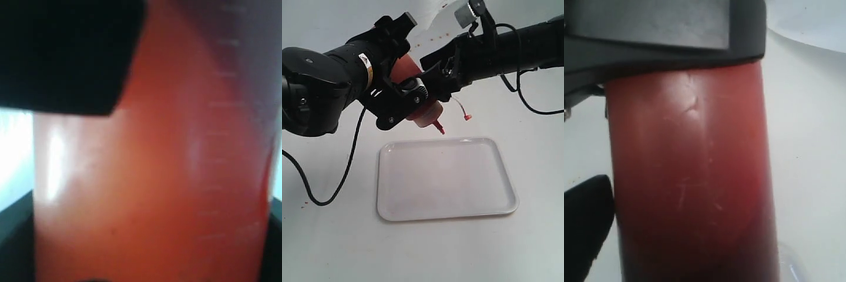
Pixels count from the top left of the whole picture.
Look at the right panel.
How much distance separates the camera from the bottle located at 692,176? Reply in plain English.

Its depth is about 3.4 inches.

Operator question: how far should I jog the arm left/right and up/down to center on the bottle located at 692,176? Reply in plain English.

Approximately 0.5 inches to the left and 1.2 inches up.

